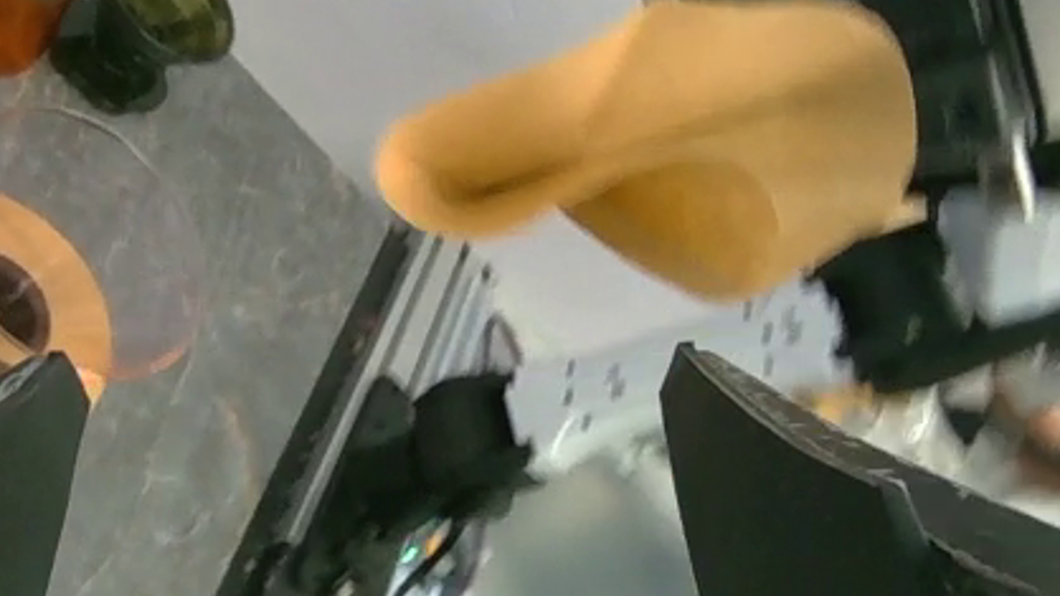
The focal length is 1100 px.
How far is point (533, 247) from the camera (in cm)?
99.5
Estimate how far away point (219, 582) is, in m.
0.652
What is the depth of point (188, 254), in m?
0.756
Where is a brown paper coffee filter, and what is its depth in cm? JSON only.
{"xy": [718, 199], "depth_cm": 21.2}
